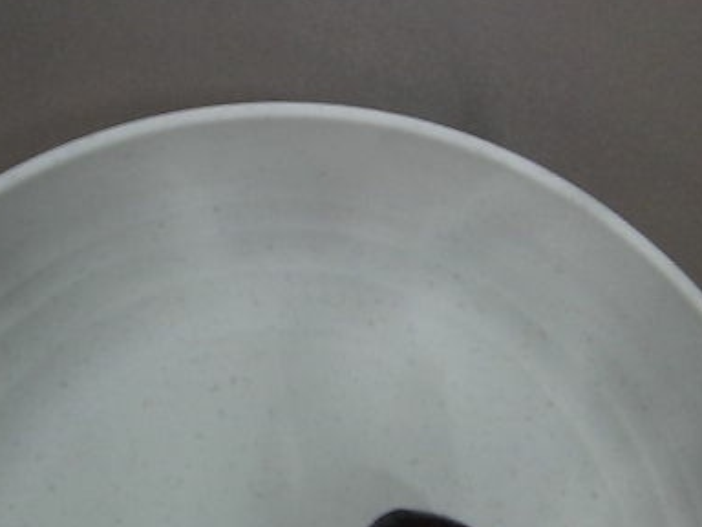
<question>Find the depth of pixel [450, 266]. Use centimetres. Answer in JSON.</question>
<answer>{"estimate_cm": 17.0}</answer>
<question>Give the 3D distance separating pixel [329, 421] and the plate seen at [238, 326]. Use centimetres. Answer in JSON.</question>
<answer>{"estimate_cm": 2.6}</answer>
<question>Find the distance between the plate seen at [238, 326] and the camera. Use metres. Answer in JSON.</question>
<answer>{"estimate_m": 0.165}</answer>
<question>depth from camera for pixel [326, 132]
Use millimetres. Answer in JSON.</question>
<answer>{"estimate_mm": 152}</answer>
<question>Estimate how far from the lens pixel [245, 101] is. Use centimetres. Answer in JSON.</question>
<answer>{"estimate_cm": 17.7}</answer>
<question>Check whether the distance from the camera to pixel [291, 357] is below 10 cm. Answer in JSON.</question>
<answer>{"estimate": false}</answer>
